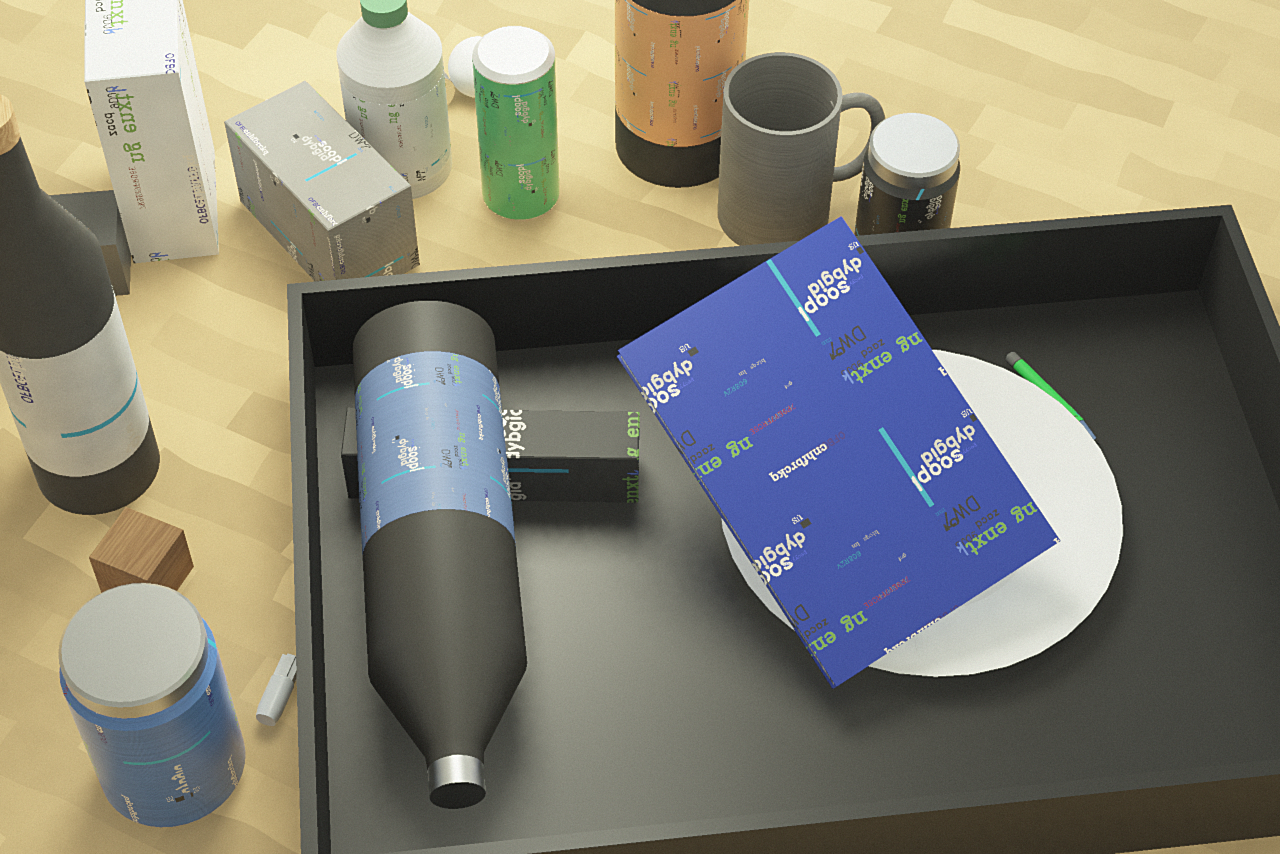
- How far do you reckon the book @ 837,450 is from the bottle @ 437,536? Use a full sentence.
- Taking depth into account, the book @ 837,450 and the bottle @ 437,536 are 0.24m apart.
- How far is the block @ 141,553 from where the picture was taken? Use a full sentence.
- Looking through the camera, the block @ 141,553 is about 1.23m away.
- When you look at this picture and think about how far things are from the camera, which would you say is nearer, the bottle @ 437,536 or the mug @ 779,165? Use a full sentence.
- Checking the bottle @ 437,536 against the mug @ 779,165, the one with less depth is the bottle.
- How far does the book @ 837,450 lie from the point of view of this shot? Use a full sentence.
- In camera coordinates, the book @ 837,450 has a depth of 1.23m.
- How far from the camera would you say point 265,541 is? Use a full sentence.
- Measured from the camera, point 265,541 is 1.29m away.
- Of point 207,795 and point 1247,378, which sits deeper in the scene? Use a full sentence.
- Looking at point 207,795 and point 1247,378, the one further back is point 1247,378.
